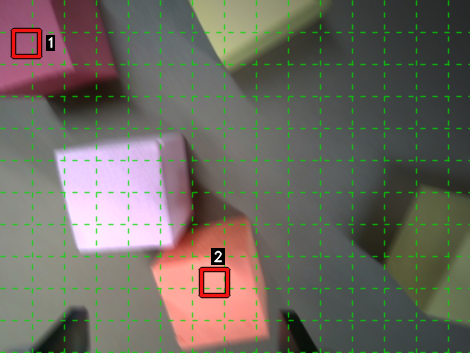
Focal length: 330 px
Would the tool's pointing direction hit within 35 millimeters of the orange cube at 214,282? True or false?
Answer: True.
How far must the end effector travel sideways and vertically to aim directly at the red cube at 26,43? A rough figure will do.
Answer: 82 millimeters left; 145 millimeters up.
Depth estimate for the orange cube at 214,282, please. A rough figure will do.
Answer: 194 millimeters.
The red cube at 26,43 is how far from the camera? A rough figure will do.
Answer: 167 millimeters.
